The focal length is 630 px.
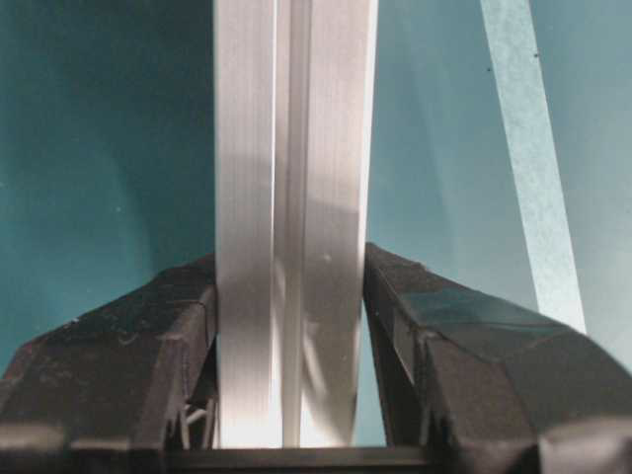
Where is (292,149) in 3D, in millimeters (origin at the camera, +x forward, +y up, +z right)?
(132, 18, -2)

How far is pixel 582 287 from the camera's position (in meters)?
0.179

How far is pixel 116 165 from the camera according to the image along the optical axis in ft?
0.609

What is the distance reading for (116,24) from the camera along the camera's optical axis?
17.6cm

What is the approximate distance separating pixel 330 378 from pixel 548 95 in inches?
3.76

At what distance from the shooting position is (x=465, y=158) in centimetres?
17.3

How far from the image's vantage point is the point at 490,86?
168 millimetres

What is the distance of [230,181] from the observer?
0.128m

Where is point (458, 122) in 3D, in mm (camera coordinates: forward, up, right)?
(171, 30, 42)

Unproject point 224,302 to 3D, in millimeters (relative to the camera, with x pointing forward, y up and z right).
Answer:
(132, -15, -17)

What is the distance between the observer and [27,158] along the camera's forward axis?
7.44 inches

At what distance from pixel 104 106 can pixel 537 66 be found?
12.1 centimetres

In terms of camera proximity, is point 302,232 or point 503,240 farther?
point 503,240

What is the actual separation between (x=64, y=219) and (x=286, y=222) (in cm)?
8.8

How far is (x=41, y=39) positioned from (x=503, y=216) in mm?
141

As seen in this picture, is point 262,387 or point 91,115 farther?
point 91,115

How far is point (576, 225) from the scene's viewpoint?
0.175 metres

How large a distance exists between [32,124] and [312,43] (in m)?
0.104

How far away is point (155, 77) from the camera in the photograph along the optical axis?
0.584 ft

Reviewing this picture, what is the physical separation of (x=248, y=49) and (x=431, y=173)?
72 mm

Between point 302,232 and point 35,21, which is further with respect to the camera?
point 35,21
